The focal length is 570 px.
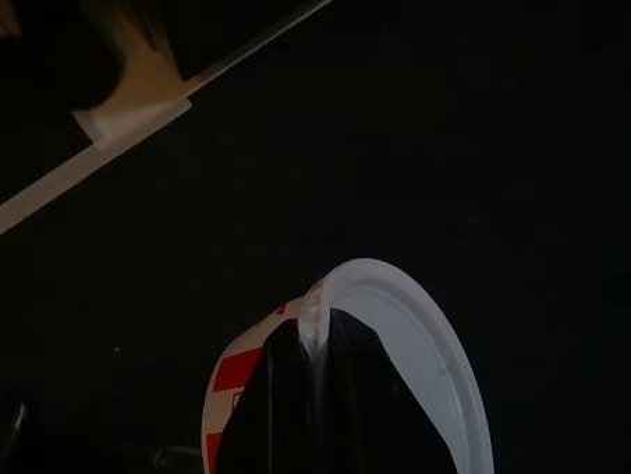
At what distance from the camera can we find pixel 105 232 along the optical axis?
1.794ft

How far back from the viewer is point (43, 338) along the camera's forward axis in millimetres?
527

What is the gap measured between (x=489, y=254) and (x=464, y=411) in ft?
1.357

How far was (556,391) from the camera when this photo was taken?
0.536 m

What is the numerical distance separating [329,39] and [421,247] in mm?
235

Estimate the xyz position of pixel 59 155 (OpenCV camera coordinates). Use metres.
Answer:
(-0.261, -0.083, 0.553)

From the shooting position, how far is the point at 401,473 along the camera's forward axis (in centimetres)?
7.1

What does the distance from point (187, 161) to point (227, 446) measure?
0.510 m

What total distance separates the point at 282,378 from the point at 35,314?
20.48 inches

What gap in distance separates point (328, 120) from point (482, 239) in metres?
0.190

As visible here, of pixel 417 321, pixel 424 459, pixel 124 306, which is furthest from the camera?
pixel 124 306

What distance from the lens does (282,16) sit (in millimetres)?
556

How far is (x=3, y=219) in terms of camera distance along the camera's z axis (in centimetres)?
53.8

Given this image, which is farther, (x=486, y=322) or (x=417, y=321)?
(x=486, y=322)

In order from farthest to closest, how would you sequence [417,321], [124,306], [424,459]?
1. [124,306]
2. [417,321]
3. [424,459]

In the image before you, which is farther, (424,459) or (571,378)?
(571,378)

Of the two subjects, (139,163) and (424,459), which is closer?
(424,459)

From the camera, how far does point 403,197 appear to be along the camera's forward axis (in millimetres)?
564

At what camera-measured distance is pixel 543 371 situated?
1.768 feet

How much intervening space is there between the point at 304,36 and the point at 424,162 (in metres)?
0.181

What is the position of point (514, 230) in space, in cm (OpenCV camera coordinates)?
(19.0, -0.6, 56.2)

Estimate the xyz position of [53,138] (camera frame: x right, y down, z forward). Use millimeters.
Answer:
(-268, -100, 555)

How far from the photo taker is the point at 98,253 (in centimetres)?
54.3
